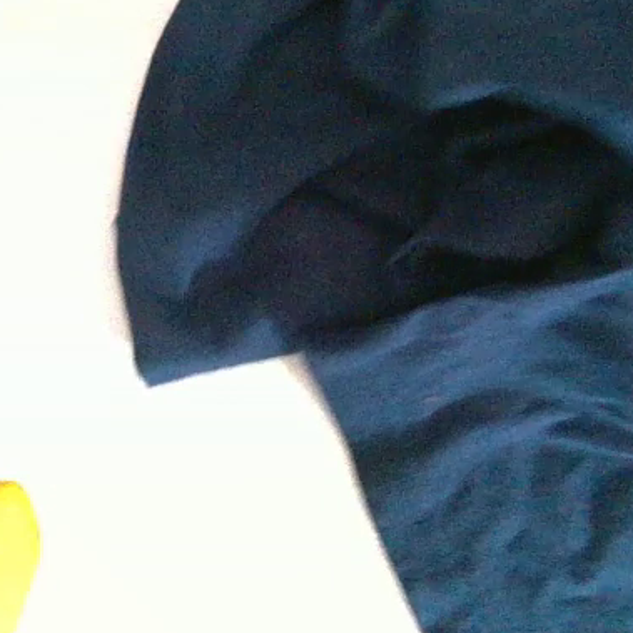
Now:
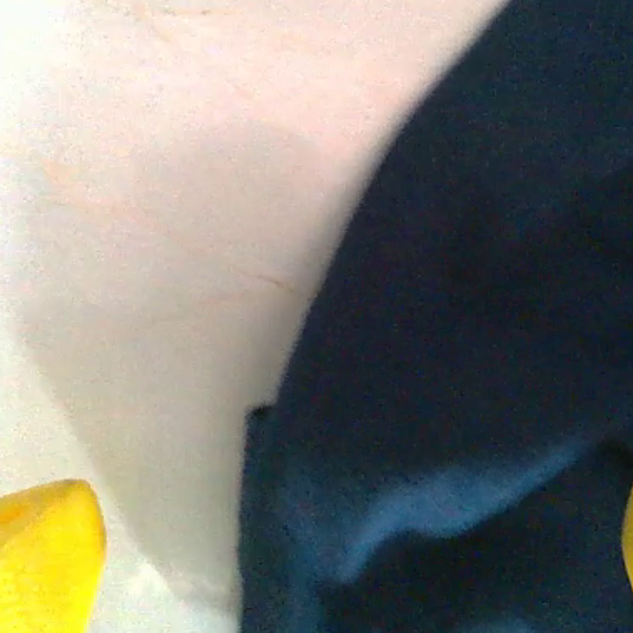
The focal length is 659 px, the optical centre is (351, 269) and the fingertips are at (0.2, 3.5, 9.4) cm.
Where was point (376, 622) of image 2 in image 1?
[206, 317]
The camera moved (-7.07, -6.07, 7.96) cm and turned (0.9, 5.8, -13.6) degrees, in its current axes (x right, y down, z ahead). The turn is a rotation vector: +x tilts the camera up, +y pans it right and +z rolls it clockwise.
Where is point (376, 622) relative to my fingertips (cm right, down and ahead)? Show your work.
Match in image 1: (206, 317)
Lens distortion: small
Without the rotation = (206, 317) rotated by (-0.9, -5.8, 13.6) degrees = (126, 284)
Shift in y = 284 - 622 = -338 px
Pixels from centre = 284 - 269 = 15 px
Depth = (focal length * move down - pixels from centre * move ahead) / shift = (659 * (-6.07) - 15 * 7.96) / (-338) = (-4000.13 - 119.4) / (-338) = -4119.53 / (-338) = 12.2 cm
Right of the camera = (x - centre x) * depth / focal length = (376 - 351) * 12.2 / 659 = 0.5 cm
Down from the camera = (y - centre y) * depth / focal length = (622 - 269) * 12.2 / 659 = 6.5 cm
From the fingertips = (right, down, depth) - fingertips = (0.5, 6.5, 12.2) - (0.2, 3.5, 9.4) = (0.3, 3.0, 2.8) cm
Between the fingers? no
